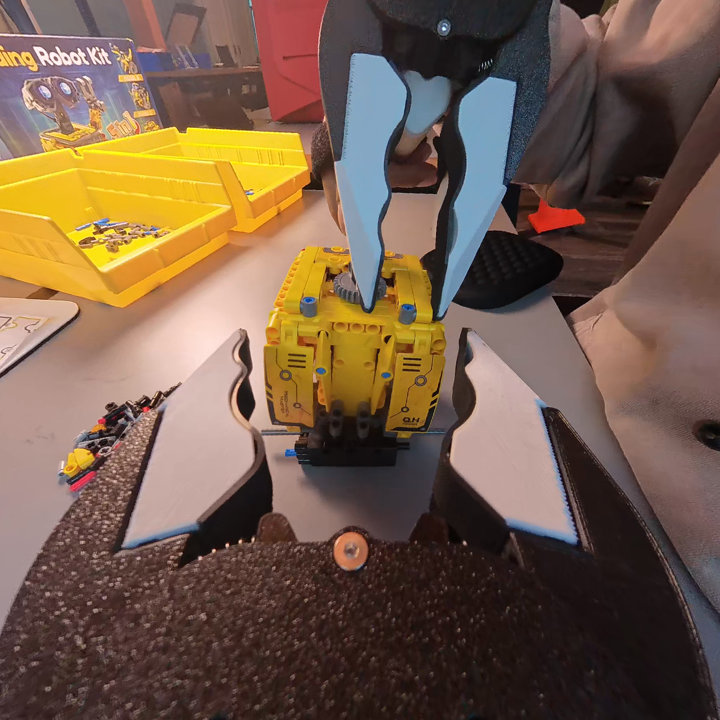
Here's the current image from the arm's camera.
Comparing the point at column 36, row 289 and the point at column 147, row 462, the smaller distance from the camera belongs to the point at column 147, row 462.
Seen from the camera, the point at column 564, row 373 lies at a depth of 10.4 inches.
Looking at the point at column 111, row 491 and the point at column 110, row 357, the camera sits closer to the point at column 111, row 491.
In this image, the depth of the point at column 585, row 135 is roughly 10.7 inches.
The camera depth at the point at column 259, row 113 is 42.9 inches.
